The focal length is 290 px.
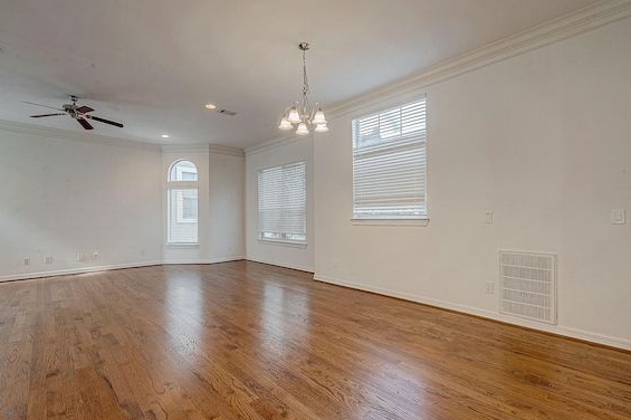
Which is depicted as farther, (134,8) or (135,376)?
(134,8)

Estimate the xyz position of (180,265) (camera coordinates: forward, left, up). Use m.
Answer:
(6.92, 3.27, -1.34)

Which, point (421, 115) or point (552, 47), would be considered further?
point (421, 115)

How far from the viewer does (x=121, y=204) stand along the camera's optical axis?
6.57 m

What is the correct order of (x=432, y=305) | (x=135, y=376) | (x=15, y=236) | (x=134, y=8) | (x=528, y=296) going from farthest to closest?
(x=15, y=236)
(x=432, y=305)
(x=528, y=296)
(x=134, y=8)
(x=135, y=376)

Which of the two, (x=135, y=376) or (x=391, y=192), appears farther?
(x=391, y=192)

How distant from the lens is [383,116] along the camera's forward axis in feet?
14.0

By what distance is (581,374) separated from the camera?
213 centimetres

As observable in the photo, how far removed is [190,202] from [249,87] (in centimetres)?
422

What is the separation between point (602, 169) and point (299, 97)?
11.5ft

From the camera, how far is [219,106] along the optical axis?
15.6 ft

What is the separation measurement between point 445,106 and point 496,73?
58 cm

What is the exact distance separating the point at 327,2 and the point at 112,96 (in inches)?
140

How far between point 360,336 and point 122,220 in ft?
20.5

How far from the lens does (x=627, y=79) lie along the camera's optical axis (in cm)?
254

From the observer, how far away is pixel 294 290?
448 cm

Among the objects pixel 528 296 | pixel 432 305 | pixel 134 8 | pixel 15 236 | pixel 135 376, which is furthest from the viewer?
pixel 15 236

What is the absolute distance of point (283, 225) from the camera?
261 inches

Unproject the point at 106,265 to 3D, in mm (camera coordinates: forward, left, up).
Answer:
(6332, 4658, -1238)

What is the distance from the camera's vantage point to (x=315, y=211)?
17.2 ft

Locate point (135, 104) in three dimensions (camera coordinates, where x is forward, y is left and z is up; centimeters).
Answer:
(455, 285, 167)

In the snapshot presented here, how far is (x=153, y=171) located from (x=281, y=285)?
15.2 ft

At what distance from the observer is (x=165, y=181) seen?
715cm
